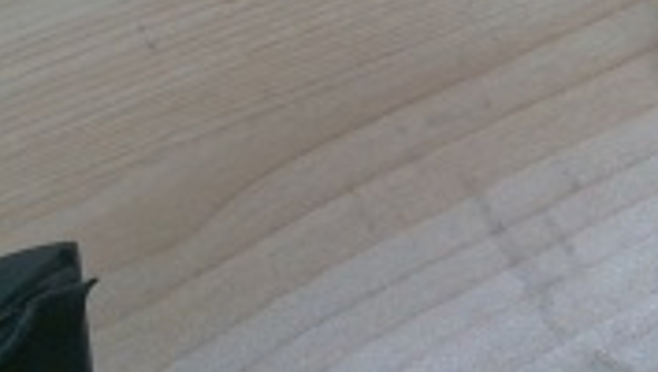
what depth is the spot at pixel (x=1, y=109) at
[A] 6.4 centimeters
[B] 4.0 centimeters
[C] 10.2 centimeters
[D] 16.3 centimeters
[D]

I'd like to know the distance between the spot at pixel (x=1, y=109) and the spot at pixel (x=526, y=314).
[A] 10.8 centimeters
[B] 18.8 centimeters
[A]

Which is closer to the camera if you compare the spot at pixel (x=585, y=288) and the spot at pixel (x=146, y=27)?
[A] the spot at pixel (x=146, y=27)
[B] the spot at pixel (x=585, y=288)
[B]

